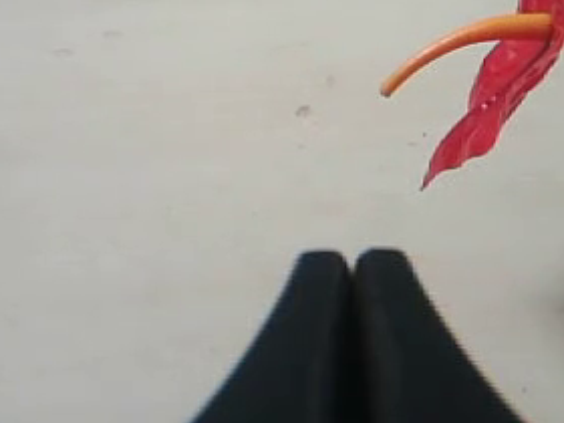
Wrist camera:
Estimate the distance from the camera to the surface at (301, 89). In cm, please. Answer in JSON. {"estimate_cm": 56.4}
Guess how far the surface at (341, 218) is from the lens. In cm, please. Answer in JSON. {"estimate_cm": 46.6}
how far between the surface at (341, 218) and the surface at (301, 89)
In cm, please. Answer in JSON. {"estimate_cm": 12.3}
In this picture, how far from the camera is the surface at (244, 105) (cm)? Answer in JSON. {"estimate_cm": 55.6}
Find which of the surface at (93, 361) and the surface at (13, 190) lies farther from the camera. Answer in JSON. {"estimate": "surface at (13, 190)"}
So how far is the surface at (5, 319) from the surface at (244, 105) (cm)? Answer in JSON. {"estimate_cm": 18.4}
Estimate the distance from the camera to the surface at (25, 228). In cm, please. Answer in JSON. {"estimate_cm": 48.6}
